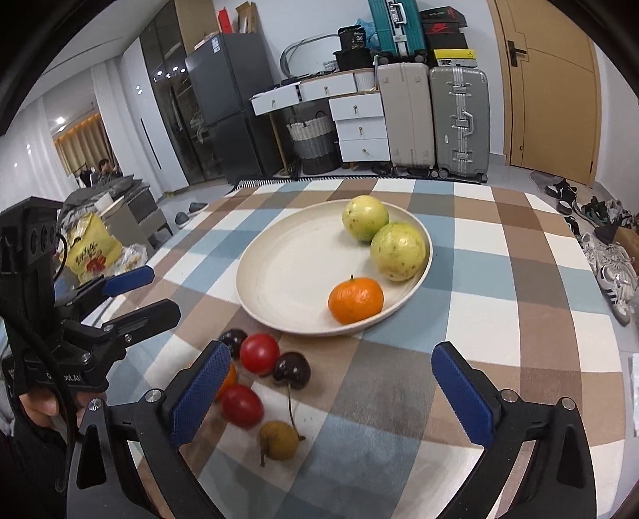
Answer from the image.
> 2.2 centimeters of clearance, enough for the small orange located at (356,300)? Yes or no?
no
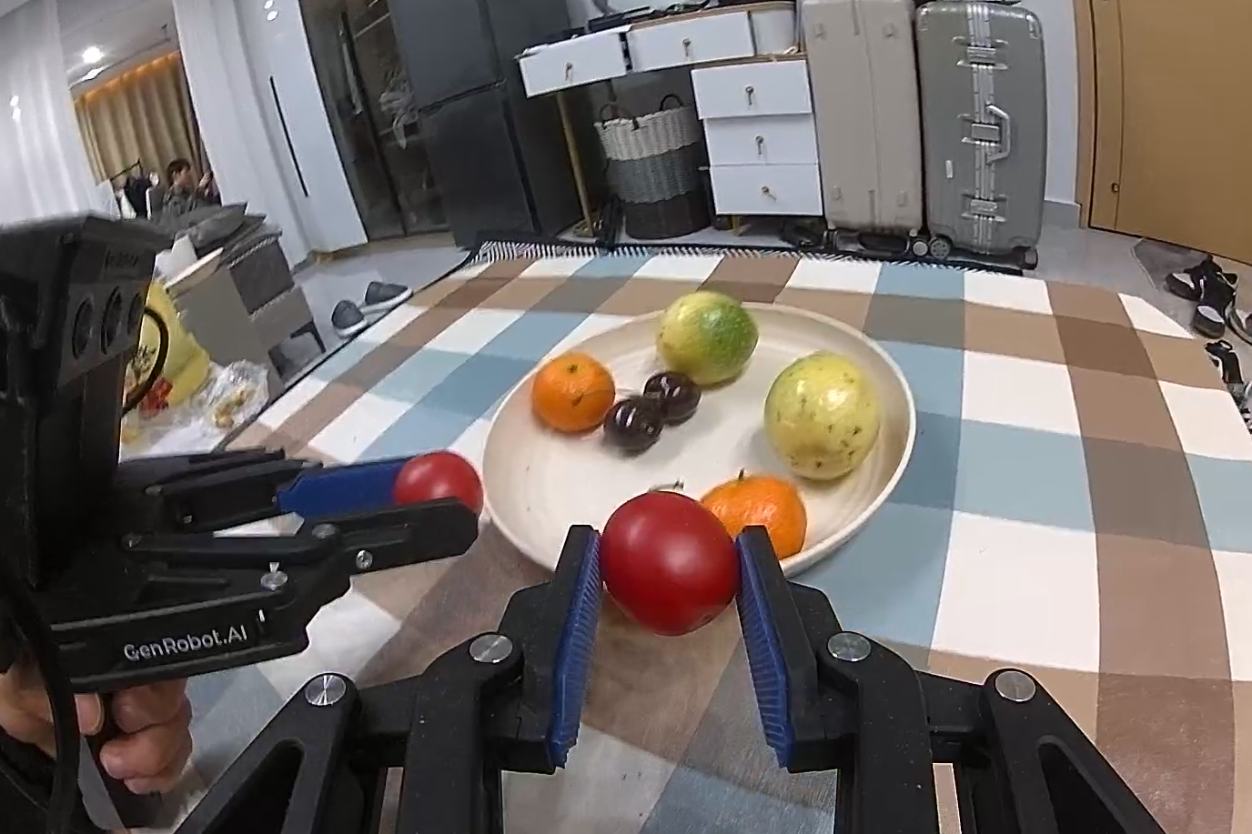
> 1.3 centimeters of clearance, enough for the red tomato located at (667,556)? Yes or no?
no
